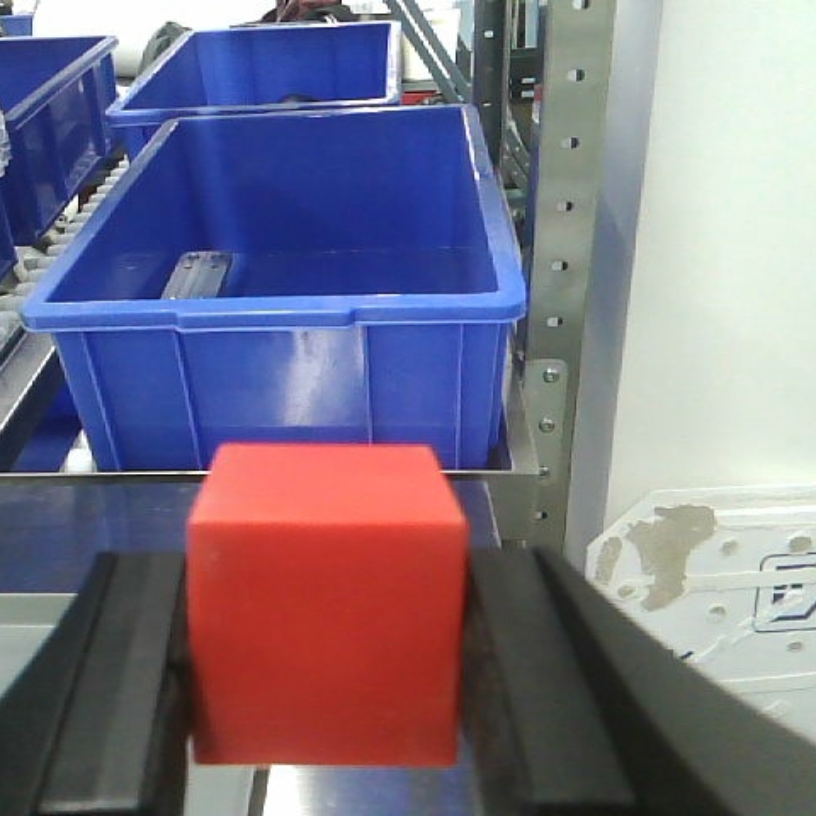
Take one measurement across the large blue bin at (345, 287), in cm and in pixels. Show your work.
Physical size ≈ 34.4 cm
Opposite edges: (36, 289), (524, 286)
Size in the image = √((524 − 36)² + (289 − 286)²) = 488 px
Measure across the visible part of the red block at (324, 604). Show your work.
Physical size ≈ 3.3 cm
Opposite edges: (187, 604), (463, 604)
Size in the image = 463 − 187 = 276 px
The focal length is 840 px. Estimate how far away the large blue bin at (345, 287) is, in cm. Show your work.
Depth = focal length × physical size ÷ size in the image = 840 × 34.4 ÷ 488 = 59.2 cm
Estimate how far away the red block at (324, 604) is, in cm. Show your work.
Depth = focal length × physical size ÷ size in the image = 840 × 3.3 ÷ 276 = 10.0 cm
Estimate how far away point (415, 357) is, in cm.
58.9
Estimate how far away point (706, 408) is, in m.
0.843
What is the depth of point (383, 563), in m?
0.097
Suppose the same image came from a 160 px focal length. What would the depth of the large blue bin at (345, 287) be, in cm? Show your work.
Depth = focal length × physical size ÷ size in the image = 160 × 34.4 ÷ 488 = 11.3 cm
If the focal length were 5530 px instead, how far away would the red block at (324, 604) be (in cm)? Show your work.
Depth = focal length × physical size ÷ size in the image = 5530 × 3.3 ÷ 276 = 66.1 cm
